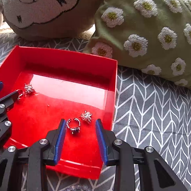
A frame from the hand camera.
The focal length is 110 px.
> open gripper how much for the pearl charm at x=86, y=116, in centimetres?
1.9 centimetres
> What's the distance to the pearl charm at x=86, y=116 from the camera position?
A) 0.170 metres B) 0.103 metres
A
